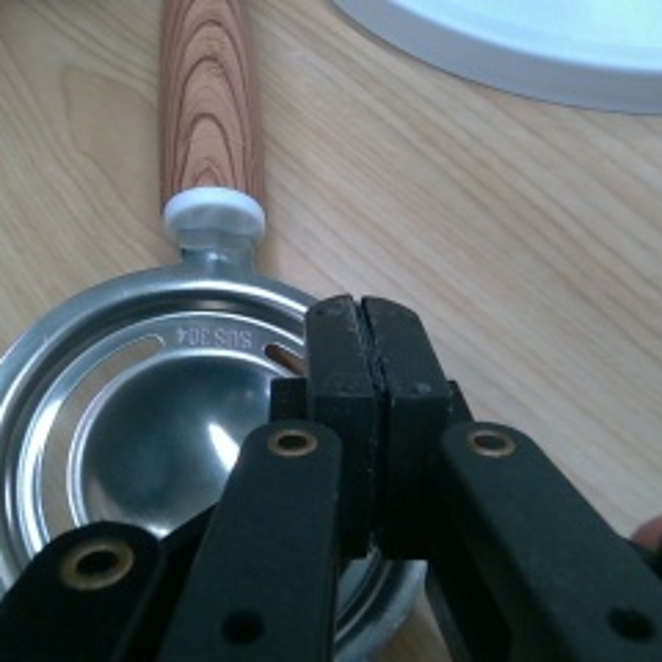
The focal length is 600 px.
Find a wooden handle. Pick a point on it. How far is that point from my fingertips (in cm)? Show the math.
Where the fingertips would meet: at (368, 365), depth: about 11.2 cm
Wooden handle: at (211, 153), depth: about 12.6 cm
Ahead = object depth - fingertip depth = 12.6 - 11.2 = 1.4 cm
Right of the fingertips: about -3.2 cm
Down from the fingertips: about -4.4 cm
Straight-line distance = sqrt(ahead^2 + right^2 + down^2) = sqrt(1.4^2 + (-3.2)^2 + (-4.4)^2) = 5.6 cm
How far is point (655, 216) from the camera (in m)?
0.130
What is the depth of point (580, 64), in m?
0.140
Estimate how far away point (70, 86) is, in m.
0.162
